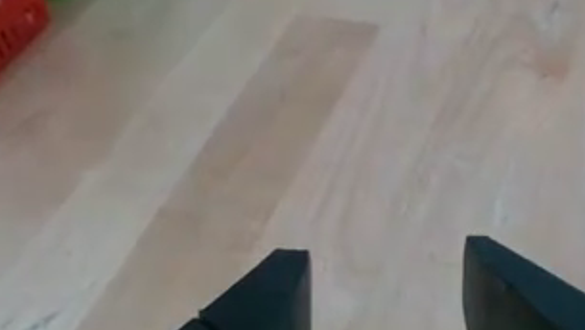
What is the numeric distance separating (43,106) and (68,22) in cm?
7.8

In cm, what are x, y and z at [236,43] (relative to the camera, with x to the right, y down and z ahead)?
(-2.9, -6.5, 33.3)

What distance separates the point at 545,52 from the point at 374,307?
0.491ft

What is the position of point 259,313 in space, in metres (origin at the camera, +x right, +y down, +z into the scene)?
(-0.004, 0.018, 0.077)

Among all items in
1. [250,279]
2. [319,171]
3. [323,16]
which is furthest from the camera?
[323,16]

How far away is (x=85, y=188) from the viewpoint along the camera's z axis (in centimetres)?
28.2

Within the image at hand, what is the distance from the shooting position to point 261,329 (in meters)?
0.073

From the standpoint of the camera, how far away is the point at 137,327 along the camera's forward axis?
22.8 cm

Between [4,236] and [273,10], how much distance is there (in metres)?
0.179

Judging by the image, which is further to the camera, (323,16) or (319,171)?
(323,16)

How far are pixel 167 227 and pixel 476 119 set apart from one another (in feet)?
0.448

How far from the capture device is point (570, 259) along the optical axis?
0.684 feet

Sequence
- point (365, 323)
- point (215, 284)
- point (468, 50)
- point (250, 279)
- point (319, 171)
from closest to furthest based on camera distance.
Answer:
point (250, 279) → point (365, 323) → point (215, 284) → point (319, 171) → point (468, 50)

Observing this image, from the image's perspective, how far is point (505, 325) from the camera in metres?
0.085

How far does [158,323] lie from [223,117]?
0.105 meters

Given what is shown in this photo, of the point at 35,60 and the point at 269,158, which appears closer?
the point at 269,158

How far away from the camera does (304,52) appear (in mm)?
316

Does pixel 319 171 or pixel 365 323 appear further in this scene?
pixel 319 171

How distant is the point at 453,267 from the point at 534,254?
28 mm

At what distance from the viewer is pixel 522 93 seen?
0.265m

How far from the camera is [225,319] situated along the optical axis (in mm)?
76

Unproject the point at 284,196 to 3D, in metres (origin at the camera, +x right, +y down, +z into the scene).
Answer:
(-0.003, 0.013, 0.255)

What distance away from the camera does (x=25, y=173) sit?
29.8 cm
